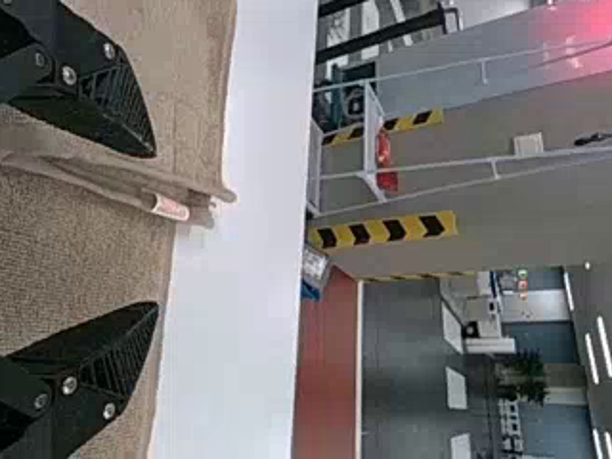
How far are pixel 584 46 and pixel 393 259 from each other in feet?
4.700

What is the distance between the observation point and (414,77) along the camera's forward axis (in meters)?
2.386

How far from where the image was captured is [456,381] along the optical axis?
658.8 centimetres

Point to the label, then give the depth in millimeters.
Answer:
(169,205), 262 millimeters

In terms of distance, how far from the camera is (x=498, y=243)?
213.4 cm

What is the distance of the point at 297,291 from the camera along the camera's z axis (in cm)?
44.3

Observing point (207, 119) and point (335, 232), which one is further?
point (335, 232)

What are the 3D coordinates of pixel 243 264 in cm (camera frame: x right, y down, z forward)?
(-5.5, 3.1, 36.9)

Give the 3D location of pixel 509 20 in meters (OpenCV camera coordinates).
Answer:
(1.120, -1.151, 2.251)

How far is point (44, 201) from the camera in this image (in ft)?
0.681

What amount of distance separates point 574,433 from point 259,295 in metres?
13.992

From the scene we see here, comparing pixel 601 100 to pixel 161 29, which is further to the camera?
pixel 601 100

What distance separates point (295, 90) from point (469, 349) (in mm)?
8828

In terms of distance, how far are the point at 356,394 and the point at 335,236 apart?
125.4 centimetres

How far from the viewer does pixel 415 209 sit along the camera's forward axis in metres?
2.091

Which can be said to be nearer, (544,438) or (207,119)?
(207,119)

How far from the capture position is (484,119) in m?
2.106

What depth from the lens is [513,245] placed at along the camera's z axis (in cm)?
215.9
